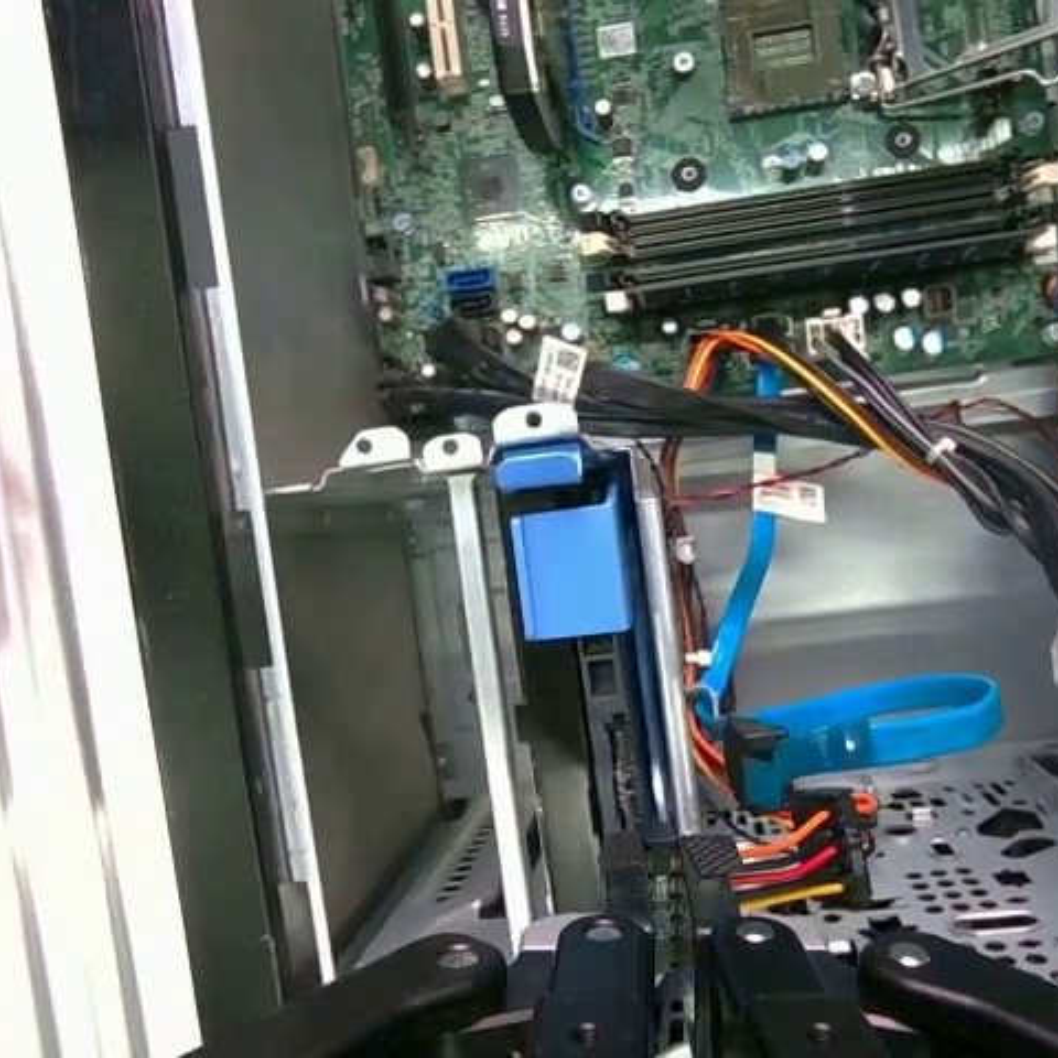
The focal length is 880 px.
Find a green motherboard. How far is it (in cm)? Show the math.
Position in the image: (624, 177)
Edges: (360, 189), (1054, 189)
Size in pixels = 1054 - 360 = 694 px
True size ~ 24.1 cm
Distance = focal length * true size / size in pixels = 880 * 24.1 / 694 = 30.6 cm
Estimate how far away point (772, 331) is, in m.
0.28
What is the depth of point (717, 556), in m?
0.33
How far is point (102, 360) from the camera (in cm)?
16.8
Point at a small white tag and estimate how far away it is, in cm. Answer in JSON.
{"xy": [796, 501], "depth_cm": 27.0}
